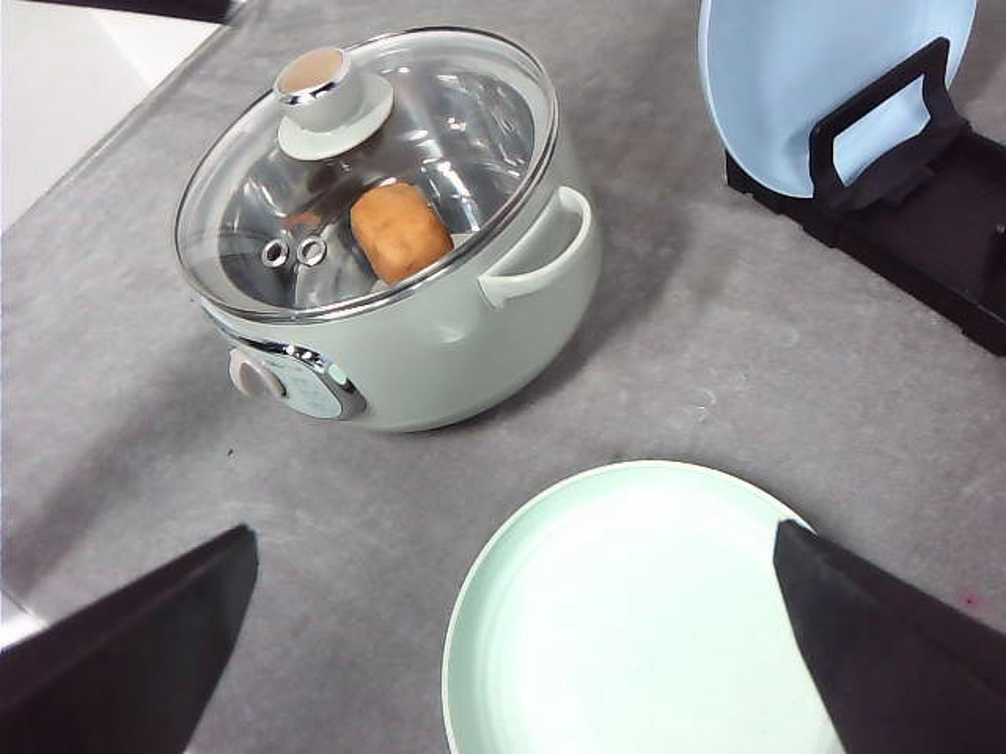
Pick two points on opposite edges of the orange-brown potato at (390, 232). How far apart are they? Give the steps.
True span ≈ 5.1 cm
Opposite edges: (362, 249), (433, 208)
Apparent span = √((433 − 362)² + (249 − 208)²) = 82 px
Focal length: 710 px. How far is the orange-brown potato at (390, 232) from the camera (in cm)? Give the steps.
Distance from the camera = focal length × true span / apparent span = 710 × 5.1 / 82 = 44.2 cm
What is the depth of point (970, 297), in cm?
38.4
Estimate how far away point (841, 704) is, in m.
0.094
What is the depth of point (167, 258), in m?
0.660
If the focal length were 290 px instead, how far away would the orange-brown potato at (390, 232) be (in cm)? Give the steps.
Distance from the camera = focal length × true span / apparent span = 290 × 5.1 / 82 = 18.0 cm
